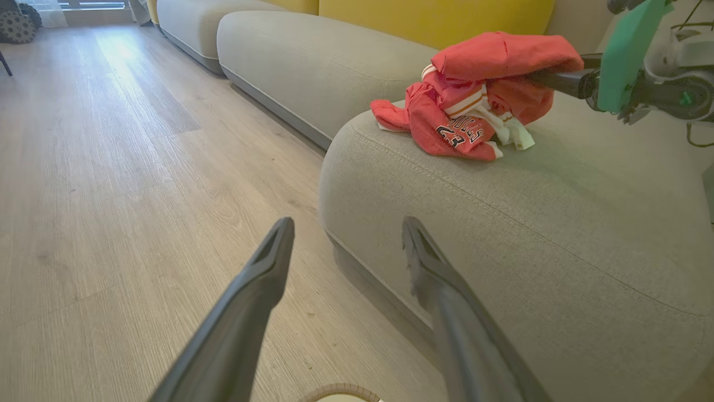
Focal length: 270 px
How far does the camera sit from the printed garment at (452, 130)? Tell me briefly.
Roughly 13.7 inches.

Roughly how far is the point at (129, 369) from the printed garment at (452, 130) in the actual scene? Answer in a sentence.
The distance is about 24.5 inches.

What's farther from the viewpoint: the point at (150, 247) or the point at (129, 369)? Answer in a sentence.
That's the point at (150, 247).

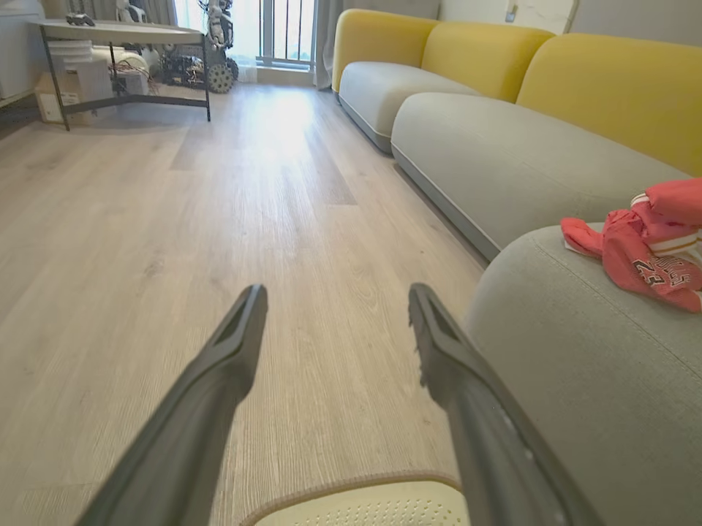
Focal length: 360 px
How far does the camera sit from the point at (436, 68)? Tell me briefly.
Roughly 94.4 inches.

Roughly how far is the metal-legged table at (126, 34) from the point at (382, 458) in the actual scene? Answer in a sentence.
The distance is about 78.5 inches.

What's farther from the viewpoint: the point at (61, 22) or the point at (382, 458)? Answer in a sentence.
That's the point at (61, 22).

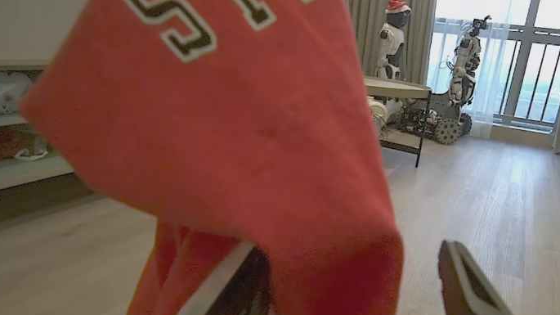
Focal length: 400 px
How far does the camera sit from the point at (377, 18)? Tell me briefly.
Roughly 140.3 inches.

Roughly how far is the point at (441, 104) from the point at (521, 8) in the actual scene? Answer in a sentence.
The distance is about 44.3 inches.

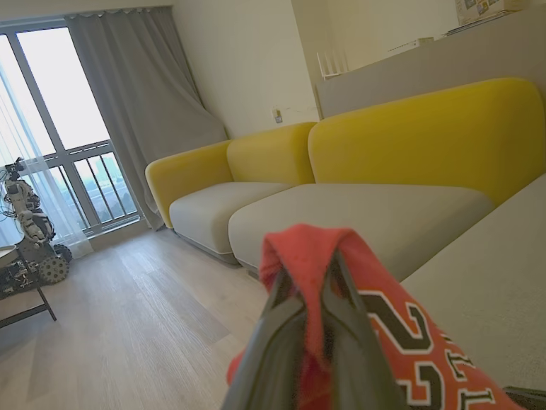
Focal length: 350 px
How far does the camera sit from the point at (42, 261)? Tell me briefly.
Roughly 111.8 inches.

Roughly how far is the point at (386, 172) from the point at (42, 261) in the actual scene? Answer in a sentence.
The distance is about 105.4 inches.

